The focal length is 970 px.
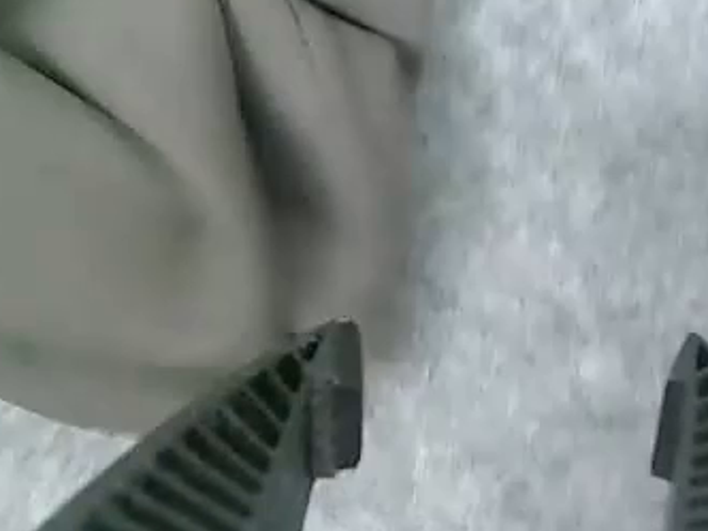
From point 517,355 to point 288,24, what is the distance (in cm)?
10.2

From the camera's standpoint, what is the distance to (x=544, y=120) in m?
0.239

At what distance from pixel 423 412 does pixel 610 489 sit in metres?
0.055

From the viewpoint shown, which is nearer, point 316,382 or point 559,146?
point 316,382

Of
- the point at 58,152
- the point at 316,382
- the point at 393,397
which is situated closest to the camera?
the point at 316,382

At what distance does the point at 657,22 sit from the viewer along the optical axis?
23.5 centimetres

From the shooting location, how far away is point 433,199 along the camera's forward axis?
241 mm

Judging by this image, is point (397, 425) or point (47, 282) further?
point (397, 425)

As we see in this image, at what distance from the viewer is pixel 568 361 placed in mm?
252

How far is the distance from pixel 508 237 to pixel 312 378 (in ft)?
0.428

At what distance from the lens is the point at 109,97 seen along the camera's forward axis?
0.208m

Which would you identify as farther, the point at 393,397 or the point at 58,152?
the point at 393,397

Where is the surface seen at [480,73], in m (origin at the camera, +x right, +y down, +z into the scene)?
(0.031, -0.048, 0.236)

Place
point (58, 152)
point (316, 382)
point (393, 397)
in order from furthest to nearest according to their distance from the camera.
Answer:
1. point (393, 397)
2. point (58, 152)
3. point (316, 382)

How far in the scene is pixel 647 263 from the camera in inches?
9.76

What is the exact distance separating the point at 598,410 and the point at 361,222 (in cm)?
8.3

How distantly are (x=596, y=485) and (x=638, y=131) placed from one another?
94 mm

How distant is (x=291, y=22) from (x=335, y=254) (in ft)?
0.182

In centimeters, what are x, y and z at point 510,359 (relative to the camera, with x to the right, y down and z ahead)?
(4.1, 2.4, 25.1)

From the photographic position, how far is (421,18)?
0.229m

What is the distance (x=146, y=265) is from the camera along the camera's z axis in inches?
8.26

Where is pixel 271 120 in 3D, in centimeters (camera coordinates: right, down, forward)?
(-1.9, -3.3, 22.1)

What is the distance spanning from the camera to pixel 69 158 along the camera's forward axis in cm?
20.3
